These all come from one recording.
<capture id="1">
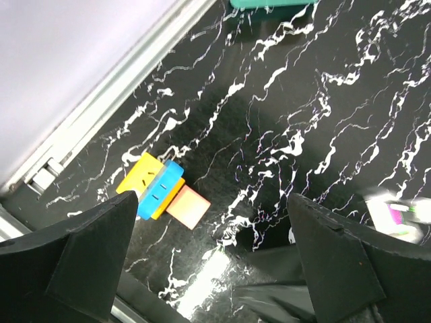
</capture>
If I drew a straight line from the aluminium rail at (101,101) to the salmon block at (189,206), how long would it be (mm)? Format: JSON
{"estimate_mm": 198}

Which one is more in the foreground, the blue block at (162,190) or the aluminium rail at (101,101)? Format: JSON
{"estimate": "blue block"}

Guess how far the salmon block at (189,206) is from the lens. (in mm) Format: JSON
{"estimate_mm": 333}

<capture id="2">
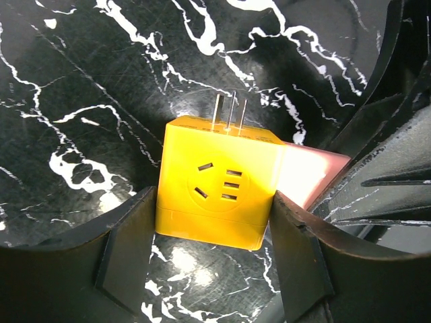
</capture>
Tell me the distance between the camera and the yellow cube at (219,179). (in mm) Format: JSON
{"estimate_mm": 129}

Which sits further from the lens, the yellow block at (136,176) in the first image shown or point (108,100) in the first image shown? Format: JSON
{"estimate": "point (108,100) in the first image shown"}

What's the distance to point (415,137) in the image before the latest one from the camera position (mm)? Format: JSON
{"estimate_mm": 420}

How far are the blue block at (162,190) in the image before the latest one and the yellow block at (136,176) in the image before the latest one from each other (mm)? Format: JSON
{"estimate_mm": 69}

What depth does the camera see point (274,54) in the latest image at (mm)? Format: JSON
{"estimate_mm": 197}

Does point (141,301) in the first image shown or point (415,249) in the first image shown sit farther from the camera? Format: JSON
{"estimate": "point (141,301) in the first image shown"}

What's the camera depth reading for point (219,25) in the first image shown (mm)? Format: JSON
{"estimate_mm": 405}

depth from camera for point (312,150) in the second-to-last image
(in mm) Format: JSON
{"estimate_mm": 398}

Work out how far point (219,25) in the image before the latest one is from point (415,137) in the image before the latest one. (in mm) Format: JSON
{"estimate_mm": 363}

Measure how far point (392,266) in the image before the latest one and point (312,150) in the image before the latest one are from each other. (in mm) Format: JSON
{"estimate_mm": 353}

